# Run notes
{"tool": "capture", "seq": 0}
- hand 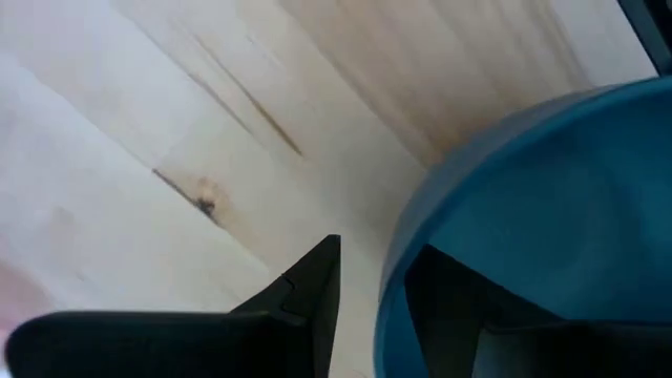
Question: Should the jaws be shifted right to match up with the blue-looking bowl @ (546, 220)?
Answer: yes

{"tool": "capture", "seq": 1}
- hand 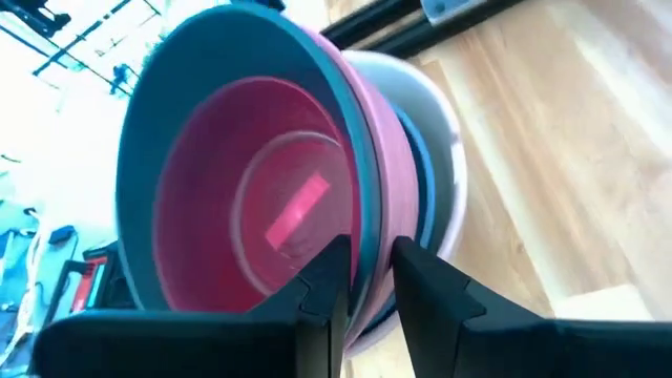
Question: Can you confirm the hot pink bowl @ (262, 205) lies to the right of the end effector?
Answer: no

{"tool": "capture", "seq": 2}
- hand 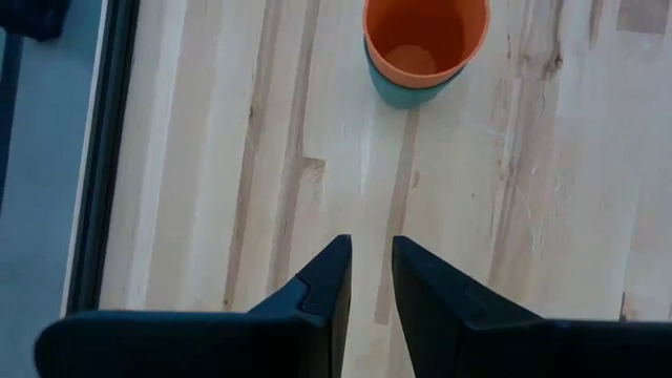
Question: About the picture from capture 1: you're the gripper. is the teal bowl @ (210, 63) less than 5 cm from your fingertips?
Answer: no

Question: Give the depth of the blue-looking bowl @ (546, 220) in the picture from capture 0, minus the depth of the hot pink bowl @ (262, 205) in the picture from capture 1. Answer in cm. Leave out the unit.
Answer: -3.8

